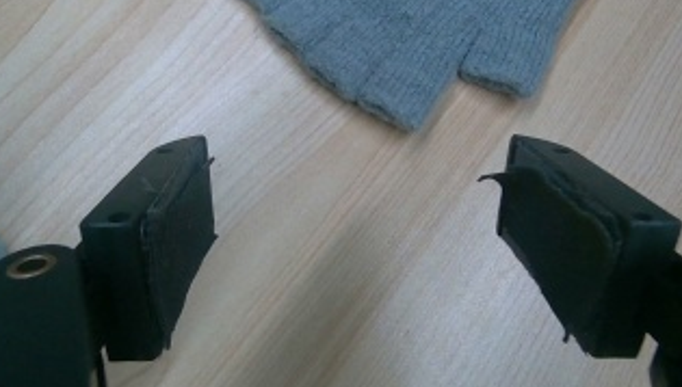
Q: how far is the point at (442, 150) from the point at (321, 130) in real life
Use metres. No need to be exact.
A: approx. 0.04 m
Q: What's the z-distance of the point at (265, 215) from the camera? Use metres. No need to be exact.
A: approx. 0.15 m
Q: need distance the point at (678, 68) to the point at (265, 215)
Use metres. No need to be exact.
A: approx. 0.18 m
